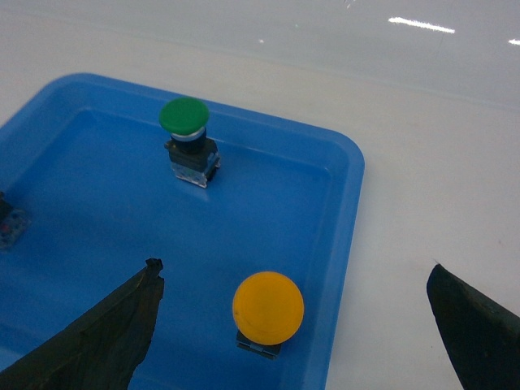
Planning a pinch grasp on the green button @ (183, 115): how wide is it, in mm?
For the green button @ (183, 115), the width is 36 mm.

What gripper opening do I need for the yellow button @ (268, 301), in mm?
The yellow button @ (268, 301) has a width of 38 mm.

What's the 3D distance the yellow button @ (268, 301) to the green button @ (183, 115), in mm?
The yellow button @ (268, 301) and the green button @ (183, 115) sit about 152 mm from each other.

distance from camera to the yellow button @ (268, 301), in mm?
Measured from the camera, the yellow button @ (268, 301) is 176 mm away.

